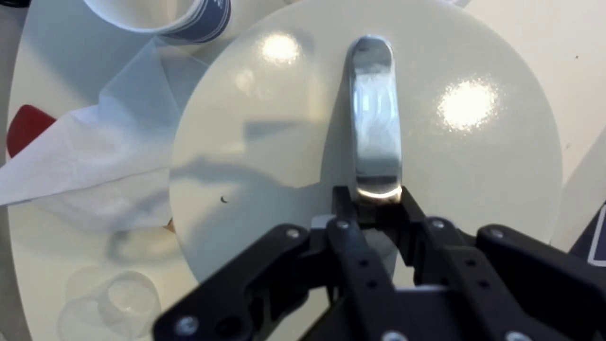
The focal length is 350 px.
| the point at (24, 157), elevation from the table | 2.6 centimeters |
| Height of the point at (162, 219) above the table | 1.6 centimeters |
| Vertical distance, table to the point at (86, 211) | 1.9 centimeters |
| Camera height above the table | 33.4 centimeters |
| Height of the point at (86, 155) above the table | 2.0 centimeters |
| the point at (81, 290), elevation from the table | 0.0 centimeters |
